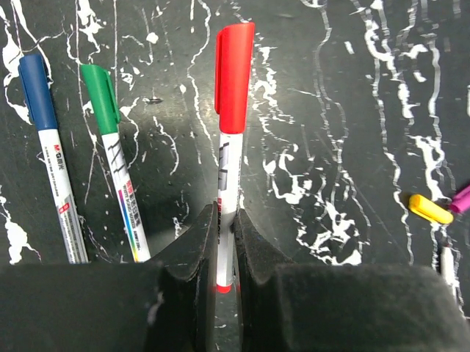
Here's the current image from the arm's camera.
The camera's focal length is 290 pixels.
How broad is the red pen cap near column 233, row 48?
0.5 inches
The red pen cap near column 233, row 48 — how long is it?
1.6 inches
The blue pen near column 38, row 99 and the red pen cap near column 233, row 48: which of them is farther from the lens?
the blue pen
